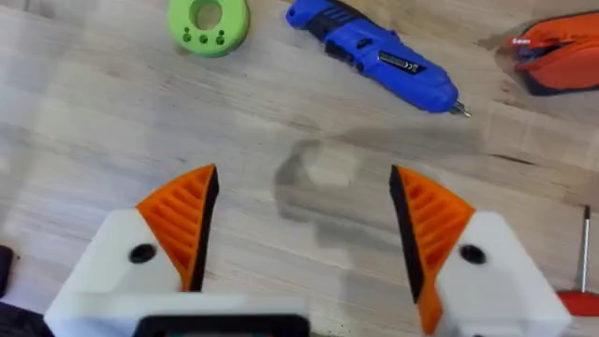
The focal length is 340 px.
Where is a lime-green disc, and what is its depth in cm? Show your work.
Position in the image: (212, 42)
Edges: (170, 28), (247, 28)
Size in pixels = 247 - 170 = 77 px
Real size ≈ 8.6 cm
Distance from the camera = focal length · real size / size in pixels = 340 · 8.6 / 77 = 38.0 cm
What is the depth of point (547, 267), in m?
0.401
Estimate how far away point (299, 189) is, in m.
0.410
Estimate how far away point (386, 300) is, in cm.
41.3
